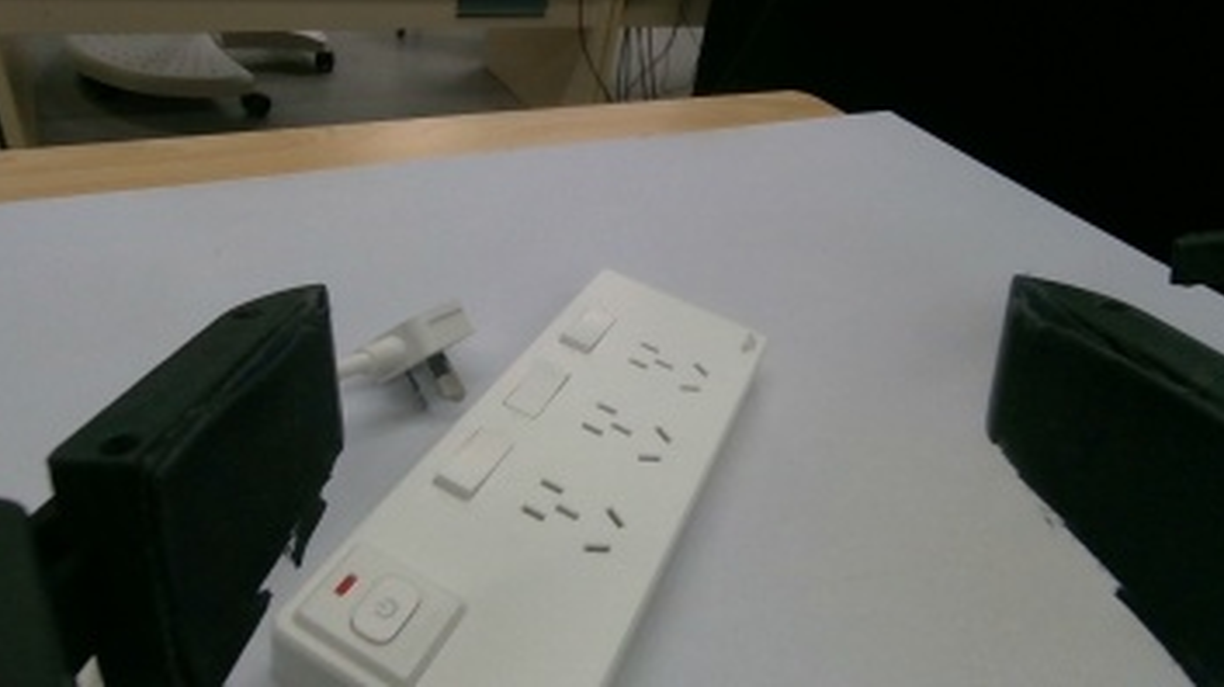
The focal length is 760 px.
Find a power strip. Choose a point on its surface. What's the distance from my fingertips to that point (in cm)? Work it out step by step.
Where the fingertips would meet: at (650, 321), depth: about 11.4 cm
Power strip: at (521, 494), depth: about 24.6 cm
Forward = object depth - fingertip depth = 24.6 - 11.4 = 13.2 cm
Right of the fingertips: about -3.1 cm
Down from the fingertips: about 6.5 cm
Total distance = sqrt(forward^2 + right^2 + down^2) = sqrt(13.2^2 + (-3.1)^2 + 6.5^2) = 15.0 cm
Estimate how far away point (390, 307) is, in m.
0.35
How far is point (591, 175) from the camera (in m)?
0.49
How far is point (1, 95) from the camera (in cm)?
120.2
